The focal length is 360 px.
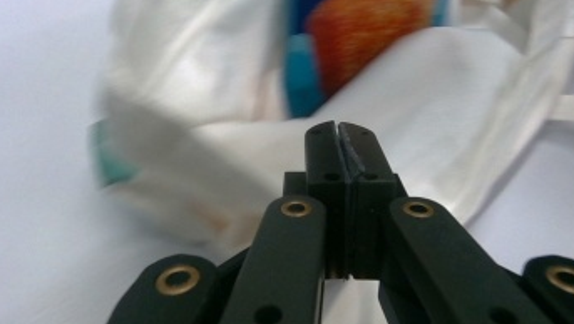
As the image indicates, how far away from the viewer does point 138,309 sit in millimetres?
57

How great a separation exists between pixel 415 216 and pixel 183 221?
0.430 feet

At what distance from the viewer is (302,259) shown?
6.3 cm

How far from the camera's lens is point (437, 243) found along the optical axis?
0.07m

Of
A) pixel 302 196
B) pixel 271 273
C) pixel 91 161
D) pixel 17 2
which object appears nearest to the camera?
pixel 271 273

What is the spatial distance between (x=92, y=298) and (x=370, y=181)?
158 mm

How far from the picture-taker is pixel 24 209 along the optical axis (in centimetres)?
19.9

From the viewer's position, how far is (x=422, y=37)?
0.545 ft

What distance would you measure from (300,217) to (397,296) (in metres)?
0.03

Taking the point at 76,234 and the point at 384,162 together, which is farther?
the point at 76,234

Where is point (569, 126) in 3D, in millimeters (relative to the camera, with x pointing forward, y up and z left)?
(260, 27, -215)

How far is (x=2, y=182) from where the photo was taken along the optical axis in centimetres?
20.7

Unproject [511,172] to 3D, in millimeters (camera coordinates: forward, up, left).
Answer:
(231, -7, -149)

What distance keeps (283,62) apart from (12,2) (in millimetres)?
256

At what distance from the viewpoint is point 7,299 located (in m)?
0.17

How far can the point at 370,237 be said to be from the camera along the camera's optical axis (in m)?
0.09

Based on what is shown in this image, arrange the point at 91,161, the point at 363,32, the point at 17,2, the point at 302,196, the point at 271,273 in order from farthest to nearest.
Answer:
the point at 17,2
the point at 91,161
the point at 363,32
the point at 302,196
the point at 271,273

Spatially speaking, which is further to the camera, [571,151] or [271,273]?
[571,151]

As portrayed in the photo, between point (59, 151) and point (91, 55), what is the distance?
8.3cm

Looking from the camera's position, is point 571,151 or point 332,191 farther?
point 571,151

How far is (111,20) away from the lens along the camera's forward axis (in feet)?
0.95

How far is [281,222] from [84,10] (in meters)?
0.30

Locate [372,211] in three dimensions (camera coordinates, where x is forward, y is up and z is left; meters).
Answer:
(0.084, -0.012, -0.020)
